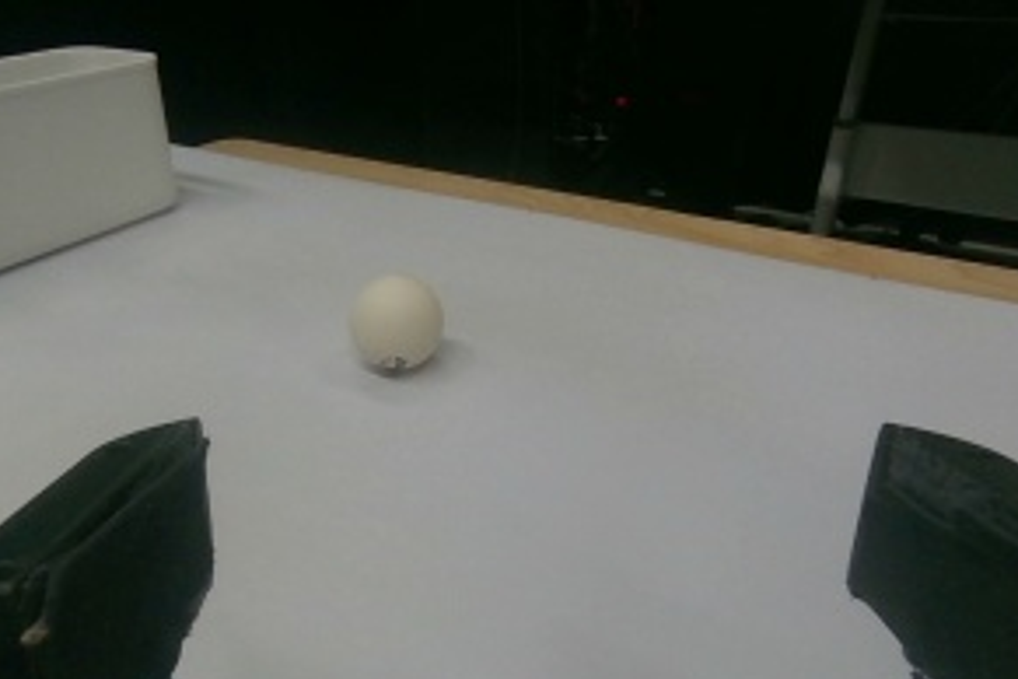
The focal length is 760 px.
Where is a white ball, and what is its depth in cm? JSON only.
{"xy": [397, 313], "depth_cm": 30.2}
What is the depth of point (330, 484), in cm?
26.5
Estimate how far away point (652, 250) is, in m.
0.422
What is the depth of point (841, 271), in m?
0.390
